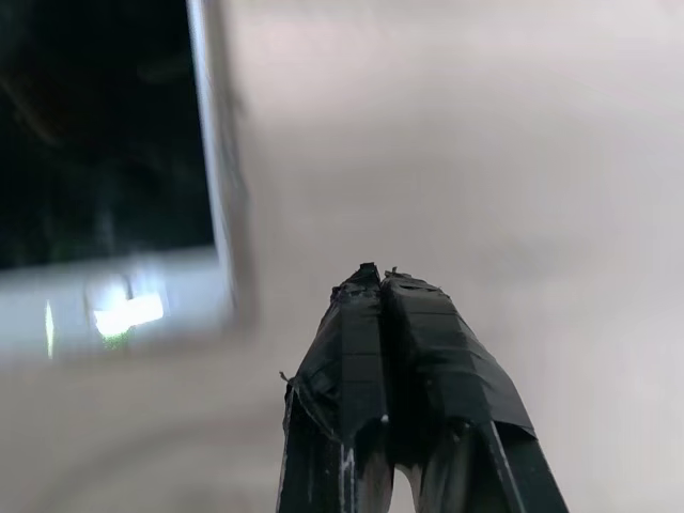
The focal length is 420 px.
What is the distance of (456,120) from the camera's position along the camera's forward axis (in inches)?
5.53

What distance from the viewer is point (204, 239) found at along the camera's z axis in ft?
0.375

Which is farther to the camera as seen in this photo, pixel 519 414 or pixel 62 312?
pixel 62 312

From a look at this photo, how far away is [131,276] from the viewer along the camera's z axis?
0.108 metres

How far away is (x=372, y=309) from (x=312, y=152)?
6.9cm

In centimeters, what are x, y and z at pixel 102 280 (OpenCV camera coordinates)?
(-6.0, 0.6, 10.6)

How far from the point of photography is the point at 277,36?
0.133 metres

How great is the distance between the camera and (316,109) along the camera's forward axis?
13.3 centimetres

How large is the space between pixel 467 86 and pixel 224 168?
3.40 inches

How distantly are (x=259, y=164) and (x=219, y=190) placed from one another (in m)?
0.014

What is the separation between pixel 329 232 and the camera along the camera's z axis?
4.92 inches

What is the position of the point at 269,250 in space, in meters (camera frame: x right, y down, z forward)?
(-0.019, -0.002, 0.118)

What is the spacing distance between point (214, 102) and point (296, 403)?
0.095m

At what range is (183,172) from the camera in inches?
4.55

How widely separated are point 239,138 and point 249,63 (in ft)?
0.084

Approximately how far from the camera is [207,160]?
119mm

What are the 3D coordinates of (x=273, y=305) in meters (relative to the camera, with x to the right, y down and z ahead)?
(-0.017, 0.013, 0.116)

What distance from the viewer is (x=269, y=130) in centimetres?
12.7

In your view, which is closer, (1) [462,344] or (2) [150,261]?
(1) [462,344]

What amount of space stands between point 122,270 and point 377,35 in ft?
0.360

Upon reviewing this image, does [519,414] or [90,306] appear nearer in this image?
[519,414]
